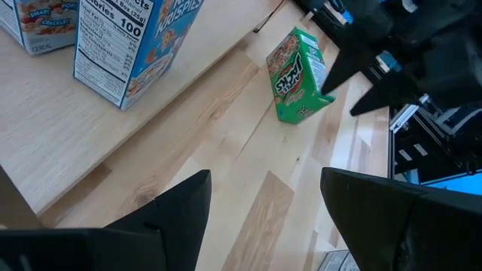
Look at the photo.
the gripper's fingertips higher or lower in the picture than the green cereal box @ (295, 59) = lower
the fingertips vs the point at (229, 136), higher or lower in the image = lower
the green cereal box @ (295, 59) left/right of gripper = right
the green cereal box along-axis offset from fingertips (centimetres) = 26.2
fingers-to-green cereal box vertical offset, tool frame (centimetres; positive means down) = -4.2
